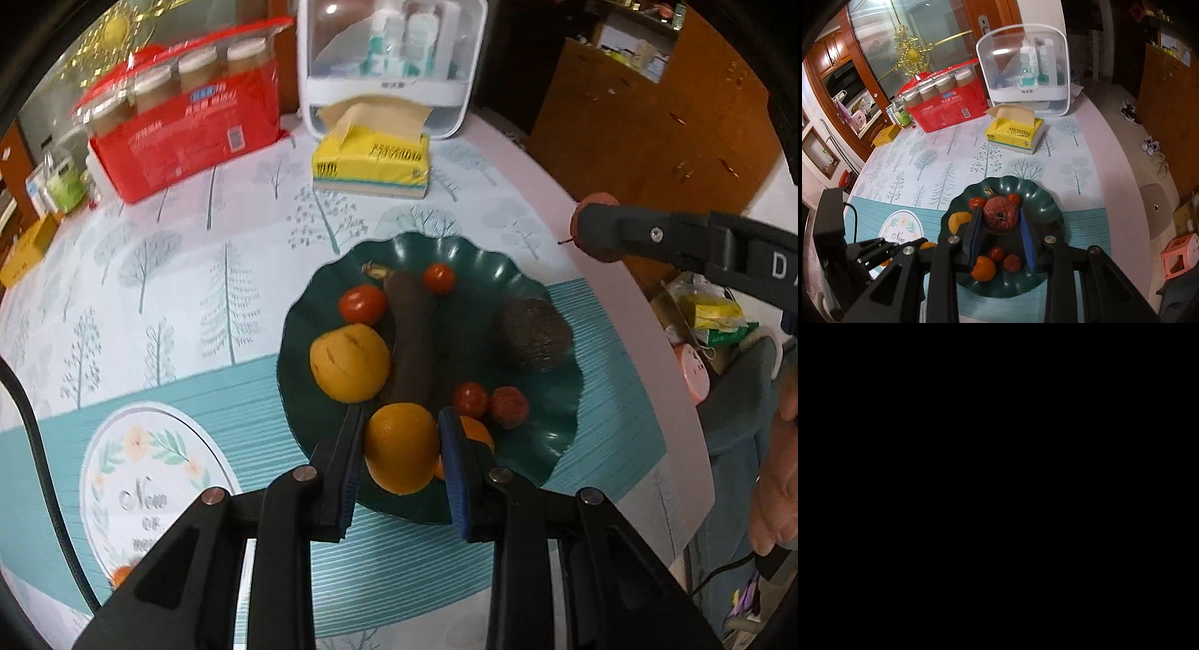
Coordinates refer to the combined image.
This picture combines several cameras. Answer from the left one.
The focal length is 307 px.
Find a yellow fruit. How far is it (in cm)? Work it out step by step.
Pixel: (349, 367)
Endpoints: (314, 378), (389, 351)
Size in the image = √((389 - 314)² + (378 - 351)²) = 80 px
Real size ≈ 5.1 cm
Distance from the camera = focal length · real size / size in the image = 307 · 5.1 / 80 = 19.6 cm
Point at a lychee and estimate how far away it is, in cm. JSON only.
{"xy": [508, 406], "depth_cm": 20.3}
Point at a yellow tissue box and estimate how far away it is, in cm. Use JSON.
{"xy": [372, 163], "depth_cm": 29.7}
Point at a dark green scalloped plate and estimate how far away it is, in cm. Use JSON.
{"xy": [554, 440], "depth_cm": 20.0}
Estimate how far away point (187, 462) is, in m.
0.18
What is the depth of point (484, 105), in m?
2.35
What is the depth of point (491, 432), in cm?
21.5
